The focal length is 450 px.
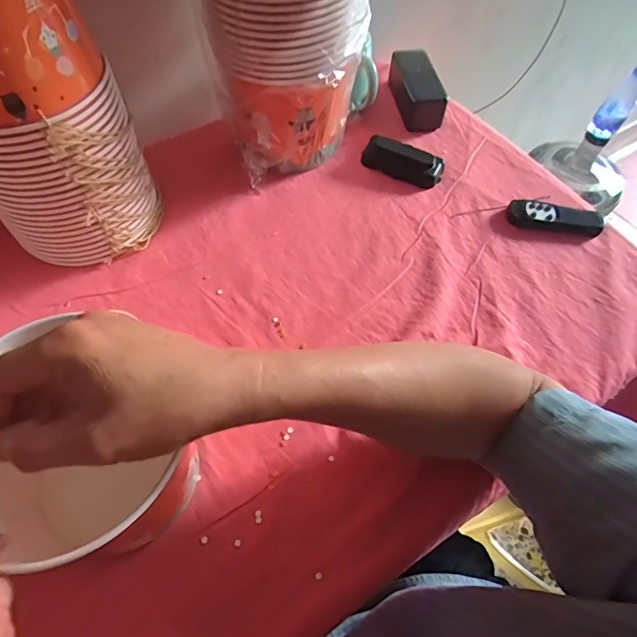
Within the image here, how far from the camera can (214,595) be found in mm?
361

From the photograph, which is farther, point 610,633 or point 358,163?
point 358,163

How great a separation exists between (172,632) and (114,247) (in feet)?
1.24

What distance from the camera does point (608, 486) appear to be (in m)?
0.27

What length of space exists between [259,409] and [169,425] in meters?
0.05

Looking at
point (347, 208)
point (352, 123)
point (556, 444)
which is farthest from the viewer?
point (352, 123)

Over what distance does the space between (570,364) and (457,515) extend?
0.685 ft

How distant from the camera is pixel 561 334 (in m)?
0.50

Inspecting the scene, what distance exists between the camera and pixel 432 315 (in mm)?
500

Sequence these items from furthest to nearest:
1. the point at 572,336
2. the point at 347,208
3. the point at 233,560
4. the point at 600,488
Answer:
the point at 347,208, the point at 572,336, the point at 233,560, the point at 600,488

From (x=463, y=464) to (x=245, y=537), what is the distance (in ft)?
0.63

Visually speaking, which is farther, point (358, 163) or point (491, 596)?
point (358, 163)

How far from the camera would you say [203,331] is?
48.0cm

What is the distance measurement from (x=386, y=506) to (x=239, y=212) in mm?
379

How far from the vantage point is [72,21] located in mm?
382

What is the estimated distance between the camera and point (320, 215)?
567mm

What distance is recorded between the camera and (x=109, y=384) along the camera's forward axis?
22.3 centimetres

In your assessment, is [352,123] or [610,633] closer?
[610,633]

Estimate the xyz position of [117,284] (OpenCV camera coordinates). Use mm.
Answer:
(-224, -38, 507)

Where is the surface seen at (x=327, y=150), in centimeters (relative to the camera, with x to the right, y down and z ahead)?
(1.1, -22.4, 60.5)

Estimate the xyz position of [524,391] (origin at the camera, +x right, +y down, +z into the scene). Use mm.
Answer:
(161, 57, 357)

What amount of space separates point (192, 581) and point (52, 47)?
0.44m

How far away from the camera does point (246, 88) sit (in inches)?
19.94
